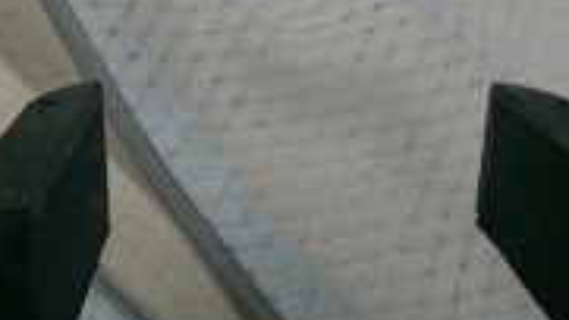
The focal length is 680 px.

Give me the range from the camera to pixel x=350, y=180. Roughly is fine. Looks like 6 in.
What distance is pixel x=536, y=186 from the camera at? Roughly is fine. It's 4 in away.
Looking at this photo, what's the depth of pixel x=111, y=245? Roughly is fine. It's 5 in away.
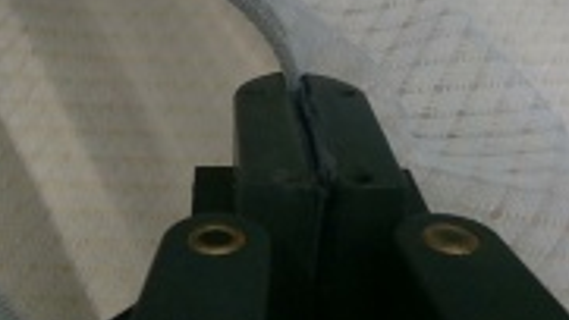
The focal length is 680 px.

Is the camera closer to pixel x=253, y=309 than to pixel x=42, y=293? Yes.
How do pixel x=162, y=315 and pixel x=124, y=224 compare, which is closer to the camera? It's pixel x=162, y=315.
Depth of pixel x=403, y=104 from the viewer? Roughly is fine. Looks like 7 in.
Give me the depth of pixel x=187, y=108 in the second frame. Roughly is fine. 6 in.
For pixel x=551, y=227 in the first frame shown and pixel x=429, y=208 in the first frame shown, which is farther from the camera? Pixel x=429, y=208 in the first frame shown lies farther out.
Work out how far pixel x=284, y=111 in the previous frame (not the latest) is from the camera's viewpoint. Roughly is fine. It's 6 in away.
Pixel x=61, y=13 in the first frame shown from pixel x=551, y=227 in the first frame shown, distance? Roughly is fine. They're about 4 in apart.
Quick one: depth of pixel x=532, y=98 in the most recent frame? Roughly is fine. About 7 in from the camera.
